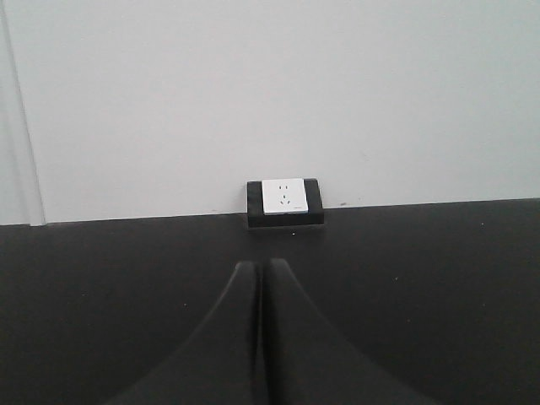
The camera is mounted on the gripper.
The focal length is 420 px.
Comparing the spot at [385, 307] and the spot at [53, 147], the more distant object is the spot at [53, 147].
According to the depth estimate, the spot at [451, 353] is 429 millimeters from the camera.
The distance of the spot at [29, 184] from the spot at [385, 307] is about 687 millimeters.
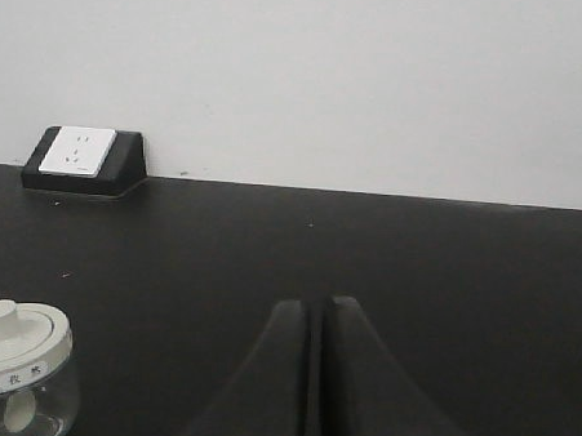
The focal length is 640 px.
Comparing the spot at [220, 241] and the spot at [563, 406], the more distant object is the spot at [220, 241].
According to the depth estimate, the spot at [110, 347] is 555 millimeters from the camera.
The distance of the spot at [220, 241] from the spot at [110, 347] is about 219 millimeters.
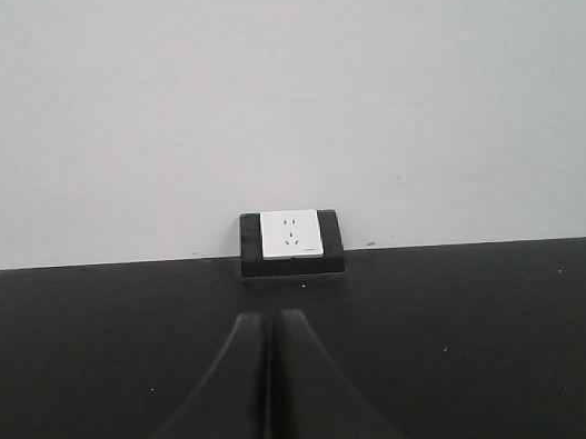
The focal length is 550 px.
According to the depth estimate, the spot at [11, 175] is 768 millimeters from the camera.
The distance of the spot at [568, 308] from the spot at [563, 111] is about 327 millimeters.
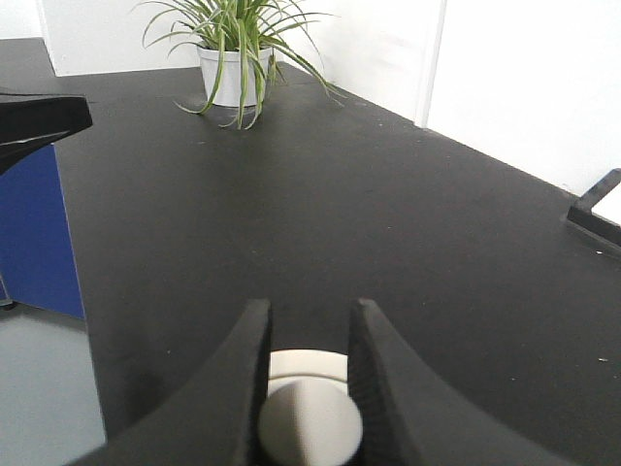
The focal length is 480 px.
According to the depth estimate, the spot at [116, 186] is 746 millimeters from the camera.
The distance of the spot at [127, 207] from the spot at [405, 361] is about 666 millimeters.
